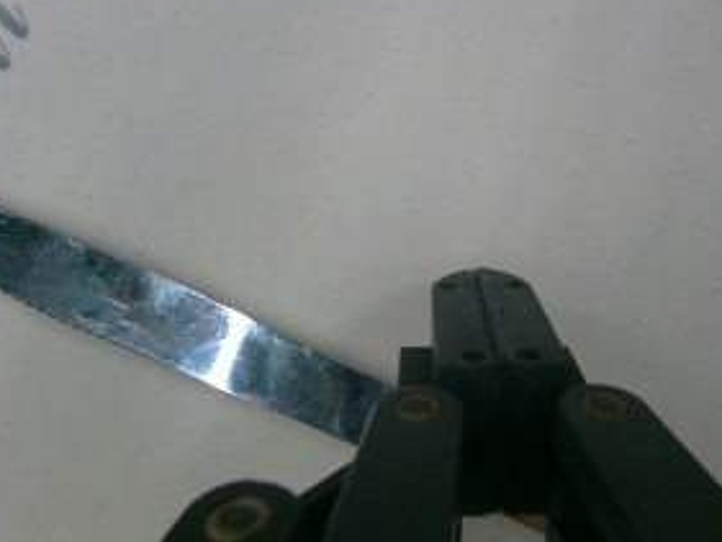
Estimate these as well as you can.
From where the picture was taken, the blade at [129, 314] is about twelve centimetres away.
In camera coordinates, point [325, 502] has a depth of six centimetres.
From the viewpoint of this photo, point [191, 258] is twelve centimetres away.
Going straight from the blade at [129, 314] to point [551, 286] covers nine centimetres.
